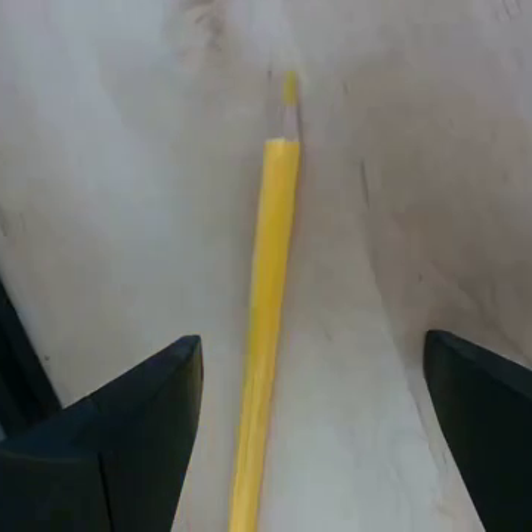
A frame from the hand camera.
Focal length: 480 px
From the tips of the fingers, how far is it to the yellow pencil? Report lengths in centimetres.
4.5

